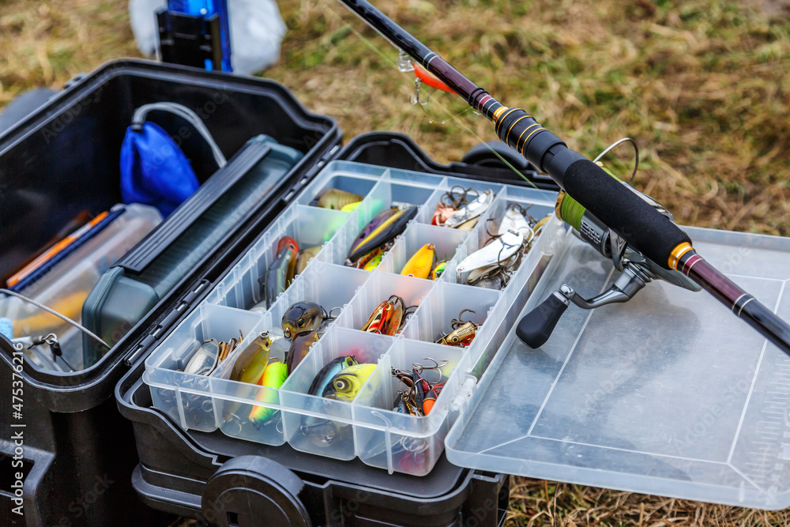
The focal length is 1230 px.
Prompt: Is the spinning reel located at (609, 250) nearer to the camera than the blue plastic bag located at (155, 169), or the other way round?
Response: spinning reel

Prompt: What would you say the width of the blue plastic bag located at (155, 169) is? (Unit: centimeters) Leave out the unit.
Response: 8.2

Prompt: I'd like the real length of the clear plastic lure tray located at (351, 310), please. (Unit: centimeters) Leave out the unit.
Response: 29.2

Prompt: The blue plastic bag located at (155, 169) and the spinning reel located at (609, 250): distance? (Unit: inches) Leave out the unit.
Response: 16.4

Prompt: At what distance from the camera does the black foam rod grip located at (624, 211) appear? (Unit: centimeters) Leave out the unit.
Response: 75.6

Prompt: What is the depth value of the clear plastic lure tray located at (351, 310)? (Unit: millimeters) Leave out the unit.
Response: 846

